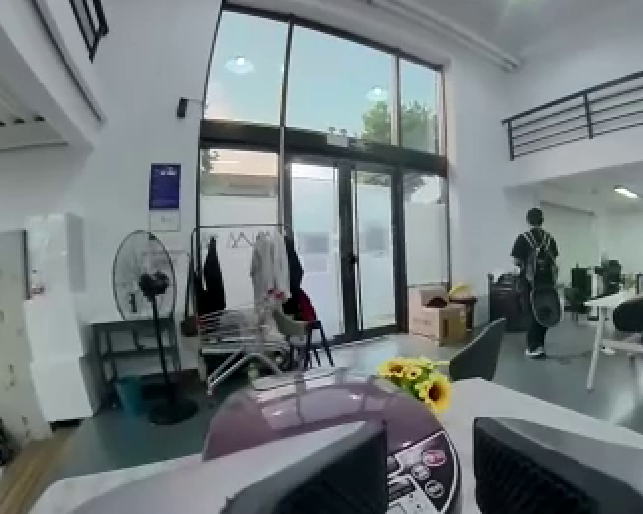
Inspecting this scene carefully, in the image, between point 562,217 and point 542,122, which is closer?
point 542,122

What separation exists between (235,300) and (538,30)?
238.92 inches

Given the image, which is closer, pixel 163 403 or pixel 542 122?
pixel 163 403

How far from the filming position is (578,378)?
1.81 m

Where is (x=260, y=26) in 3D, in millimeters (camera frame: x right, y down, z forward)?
(-956, -2906, 3535)

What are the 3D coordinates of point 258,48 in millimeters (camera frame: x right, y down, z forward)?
(-918, -2552, 3524)

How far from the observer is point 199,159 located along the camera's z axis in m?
3.25

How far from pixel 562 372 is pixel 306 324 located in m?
2.38

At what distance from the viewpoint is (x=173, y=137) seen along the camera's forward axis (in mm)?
3034

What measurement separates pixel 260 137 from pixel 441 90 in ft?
9.89

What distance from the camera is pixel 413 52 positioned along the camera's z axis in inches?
162.50

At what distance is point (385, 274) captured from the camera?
403.5cm

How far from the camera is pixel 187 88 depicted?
121.53 inches

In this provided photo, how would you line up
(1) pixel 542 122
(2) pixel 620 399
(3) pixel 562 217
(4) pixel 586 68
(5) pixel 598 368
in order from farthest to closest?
(3) pixel 562 217, (1) pixel 542 122, (4) pixel 586 68, (5) pixel 598 368, (2) pixel 620 399

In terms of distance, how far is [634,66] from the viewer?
7.080 ft

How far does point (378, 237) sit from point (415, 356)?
5.452 ft

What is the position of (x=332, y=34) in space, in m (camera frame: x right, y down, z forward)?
(-0.043, -3.110, 3.837)

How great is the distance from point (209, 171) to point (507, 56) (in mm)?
4827

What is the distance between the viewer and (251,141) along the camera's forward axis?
136.02 inches

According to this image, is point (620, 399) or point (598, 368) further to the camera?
point (598, 368)

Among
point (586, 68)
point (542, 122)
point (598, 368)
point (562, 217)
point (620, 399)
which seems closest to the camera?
point (620, 399)

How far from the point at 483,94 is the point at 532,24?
150.0cm

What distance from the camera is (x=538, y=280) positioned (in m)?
2.54
